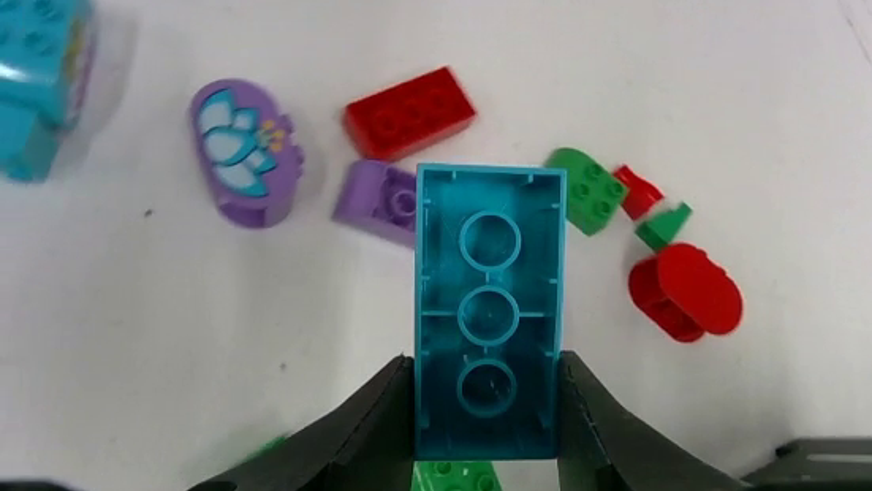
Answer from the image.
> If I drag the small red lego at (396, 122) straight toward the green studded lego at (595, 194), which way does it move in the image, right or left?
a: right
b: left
a
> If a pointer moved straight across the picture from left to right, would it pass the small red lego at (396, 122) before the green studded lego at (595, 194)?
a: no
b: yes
b
